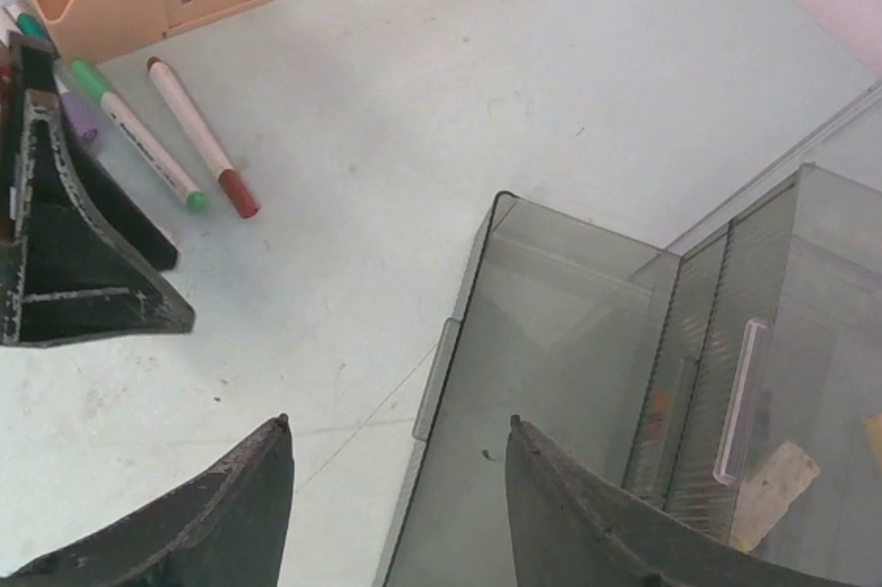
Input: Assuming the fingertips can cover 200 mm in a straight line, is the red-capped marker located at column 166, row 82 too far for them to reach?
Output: Yes
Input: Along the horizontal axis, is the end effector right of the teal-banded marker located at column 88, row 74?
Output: Yes
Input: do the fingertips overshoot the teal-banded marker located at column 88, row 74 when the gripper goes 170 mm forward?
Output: No
